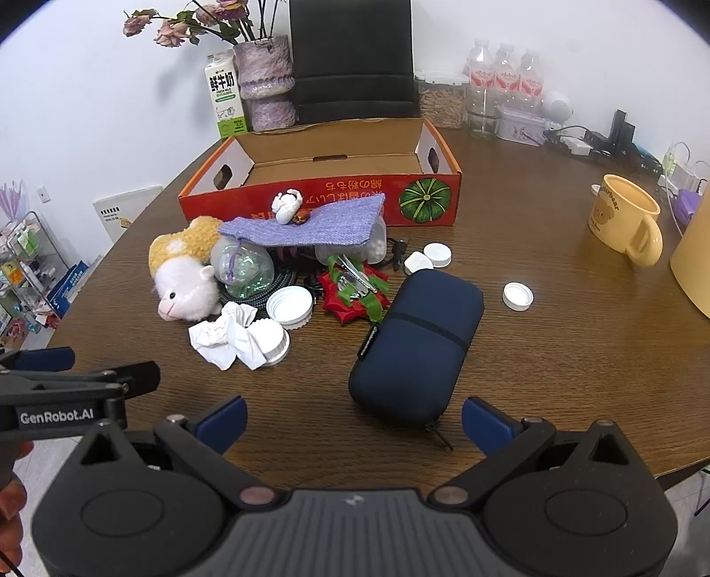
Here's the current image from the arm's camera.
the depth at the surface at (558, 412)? It's 21.8 cm away.
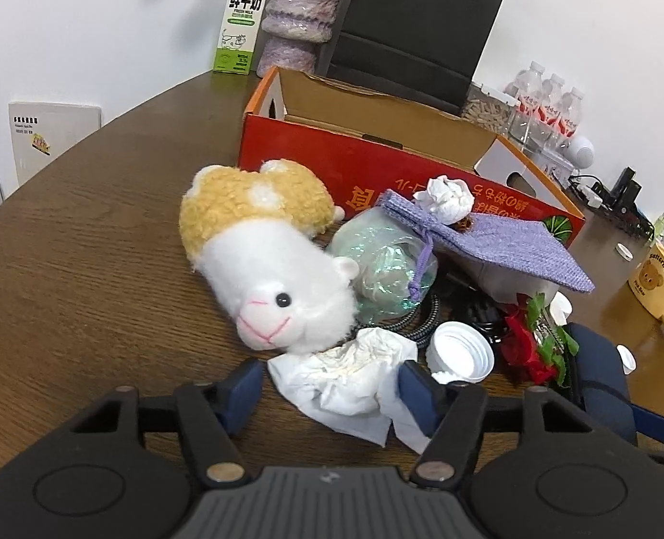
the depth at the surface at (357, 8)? It's 50.5 cm away.
